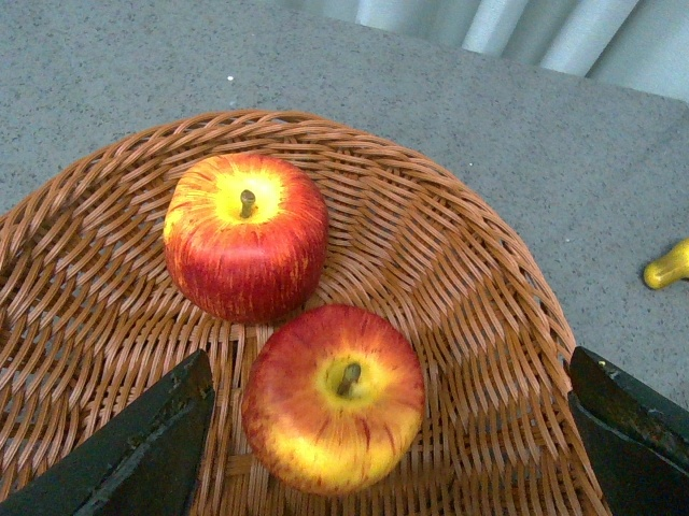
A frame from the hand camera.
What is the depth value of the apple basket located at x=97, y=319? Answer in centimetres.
19.5 centimetres.
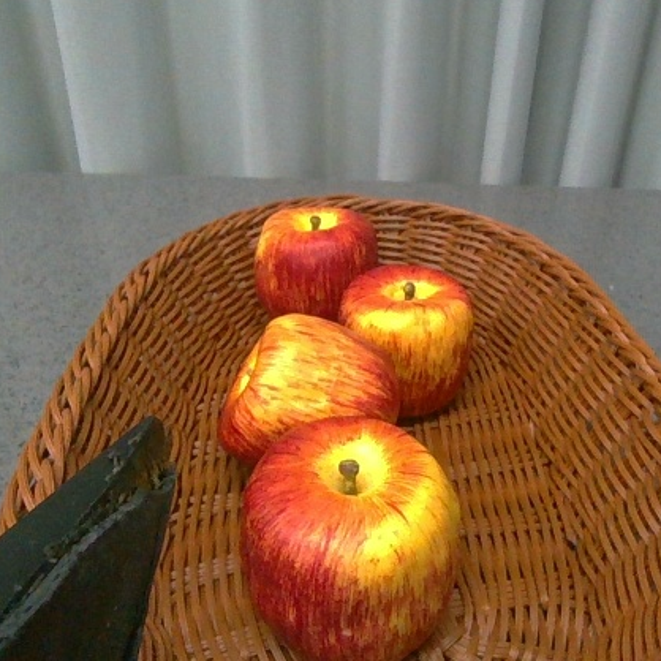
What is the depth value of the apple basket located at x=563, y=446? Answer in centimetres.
28.1 centimetres.
